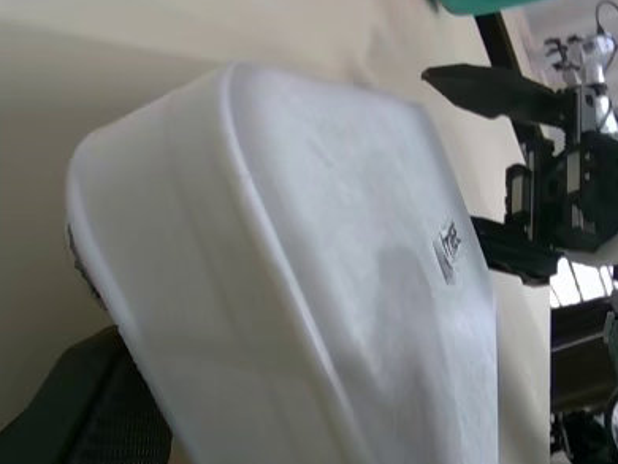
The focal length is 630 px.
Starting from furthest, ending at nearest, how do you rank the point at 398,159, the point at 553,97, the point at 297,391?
1. the point at 553,97
2. the point at 398,159
3. the point at 297,391

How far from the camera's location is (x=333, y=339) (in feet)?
0.216

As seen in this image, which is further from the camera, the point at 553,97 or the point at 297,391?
the point at 553,97

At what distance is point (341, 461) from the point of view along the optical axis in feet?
0.214

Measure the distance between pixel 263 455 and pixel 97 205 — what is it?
0.033 meters

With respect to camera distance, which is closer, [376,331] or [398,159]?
[376,331]

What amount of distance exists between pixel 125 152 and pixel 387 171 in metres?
0.052

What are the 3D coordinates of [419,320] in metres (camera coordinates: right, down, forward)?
(0.017, 0.014, 0.097)

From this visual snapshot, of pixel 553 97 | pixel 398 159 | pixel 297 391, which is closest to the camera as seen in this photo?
pixel 297 391

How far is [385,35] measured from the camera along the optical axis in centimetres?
31.5

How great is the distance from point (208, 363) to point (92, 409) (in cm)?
1.3

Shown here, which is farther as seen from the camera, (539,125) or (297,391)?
(539,125)

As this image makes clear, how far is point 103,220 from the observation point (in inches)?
2.75

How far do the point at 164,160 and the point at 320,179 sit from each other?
2.0cm

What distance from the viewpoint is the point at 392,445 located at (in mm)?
70

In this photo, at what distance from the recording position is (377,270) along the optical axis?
8.6 centimetres

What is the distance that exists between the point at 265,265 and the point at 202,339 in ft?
0.037

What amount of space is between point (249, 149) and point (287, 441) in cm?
3.1

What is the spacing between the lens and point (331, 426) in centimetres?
6.5

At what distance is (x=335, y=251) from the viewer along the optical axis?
0.073 meters

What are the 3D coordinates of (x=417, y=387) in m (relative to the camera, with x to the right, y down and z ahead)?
(0.015, 0.021, 0.082)

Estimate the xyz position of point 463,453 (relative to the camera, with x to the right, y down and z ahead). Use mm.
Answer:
(24, 34, 93)

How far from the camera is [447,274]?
0.125 m
